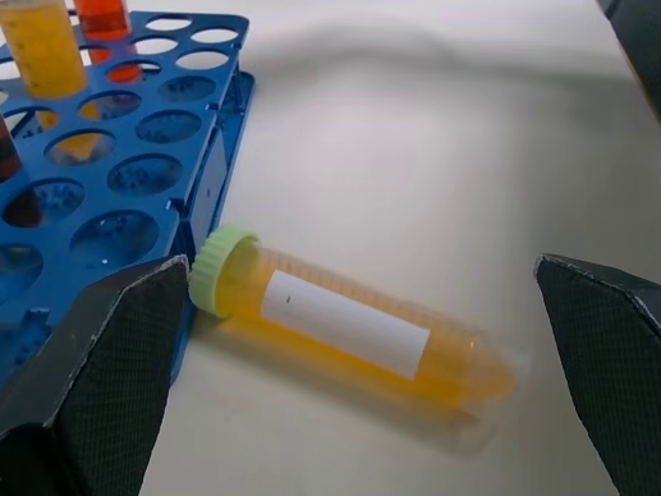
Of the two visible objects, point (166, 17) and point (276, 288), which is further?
point (166, 17)

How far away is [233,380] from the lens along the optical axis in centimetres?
18.1

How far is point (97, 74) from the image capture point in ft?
0.822

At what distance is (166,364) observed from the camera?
0.088 meters

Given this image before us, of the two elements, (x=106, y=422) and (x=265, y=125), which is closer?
(x=106, y=422)

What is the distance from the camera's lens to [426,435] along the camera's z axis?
16.8 cm

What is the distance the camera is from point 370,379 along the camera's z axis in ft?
0.600

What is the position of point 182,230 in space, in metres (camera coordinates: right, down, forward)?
(-0.055, -0.006, 0.186)

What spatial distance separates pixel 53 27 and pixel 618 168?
0.966ft

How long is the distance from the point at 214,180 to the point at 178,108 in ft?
0.124

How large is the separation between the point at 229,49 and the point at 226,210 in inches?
3.76

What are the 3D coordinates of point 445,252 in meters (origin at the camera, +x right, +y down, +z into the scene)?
(0.051, 0.002, 0.226)

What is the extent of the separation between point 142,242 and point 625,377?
149mm

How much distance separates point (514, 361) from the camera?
18.8cm

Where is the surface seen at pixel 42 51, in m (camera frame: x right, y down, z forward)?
(-0.130, -0.089, 0.219)

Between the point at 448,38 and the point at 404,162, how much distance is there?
0.610 ft

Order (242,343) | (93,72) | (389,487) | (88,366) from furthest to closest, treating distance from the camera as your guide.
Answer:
(93,72) > (242,343) > (389,487) > (88,366)

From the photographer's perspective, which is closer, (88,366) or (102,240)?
(88,366)

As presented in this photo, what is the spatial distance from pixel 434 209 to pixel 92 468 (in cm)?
20.7

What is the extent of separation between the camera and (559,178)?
269mm

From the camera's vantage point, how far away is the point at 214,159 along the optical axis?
0.741 ft

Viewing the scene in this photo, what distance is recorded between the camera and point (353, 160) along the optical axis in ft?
0.905

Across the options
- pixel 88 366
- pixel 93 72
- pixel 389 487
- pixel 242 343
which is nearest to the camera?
pixel 88 366
